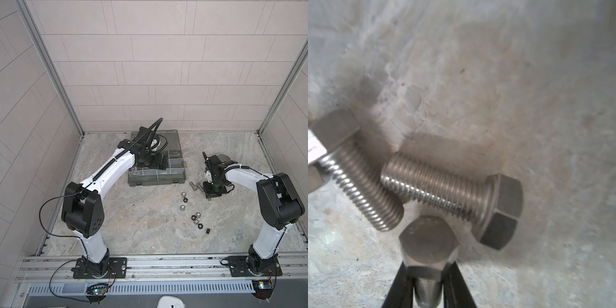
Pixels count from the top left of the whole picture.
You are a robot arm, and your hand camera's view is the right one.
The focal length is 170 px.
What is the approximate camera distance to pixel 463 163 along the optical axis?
75 millimetres

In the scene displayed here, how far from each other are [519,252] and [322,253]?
117 millimetres

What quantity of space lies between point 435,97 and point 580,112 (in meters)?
0.051

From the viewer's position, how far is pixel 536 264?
96mm

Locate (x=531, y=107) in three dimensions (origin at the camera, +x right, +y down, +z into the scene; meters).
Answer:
(0.023, -0.015, 0.069)

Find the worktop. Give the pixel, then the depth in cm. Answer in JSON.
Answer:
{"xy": [563, 133], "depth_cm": 7.3}

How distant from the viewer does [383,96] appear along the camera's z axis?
64 mm

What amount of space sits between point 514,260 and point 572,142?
0.061m

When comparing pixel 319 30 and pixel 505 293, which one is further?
pixel 505 293

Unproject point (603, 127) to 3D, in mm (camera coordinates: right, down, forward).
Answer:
(48, -8, 73)

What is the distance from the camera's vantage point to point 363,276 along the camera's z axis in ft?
0.321

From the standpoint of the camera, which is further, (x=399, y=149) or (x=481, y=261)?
(x=481, y=261)

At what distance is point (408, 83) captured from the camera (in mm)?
63

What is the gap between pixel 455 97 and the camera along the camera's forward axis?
6.6 centimetres

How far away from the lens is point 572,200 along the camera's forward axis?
0.083 metres

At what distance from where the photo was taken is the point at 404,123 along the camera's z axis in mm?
68

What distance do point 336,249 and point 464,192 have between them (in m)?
0.091
